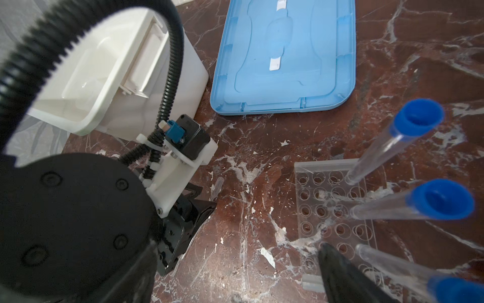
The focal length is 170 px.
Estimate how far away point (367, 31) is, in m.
0.28
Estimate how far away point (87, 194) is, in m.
0.08
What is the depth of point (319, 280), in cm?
18.5
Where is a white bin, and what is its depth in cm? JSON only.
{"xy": [116, 100], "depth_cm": 20.9}
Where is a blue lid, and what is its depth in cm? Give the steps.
Location: (286, 61)
Opposite edges: (217, 57), (355, 57)
Size in pixels = 355 - 217 = 138 px
Real size ≈ 25.6 cm
Depth = focal length × real size / size in pixels = 170 × 25.6 / 138 = 31.5 cm
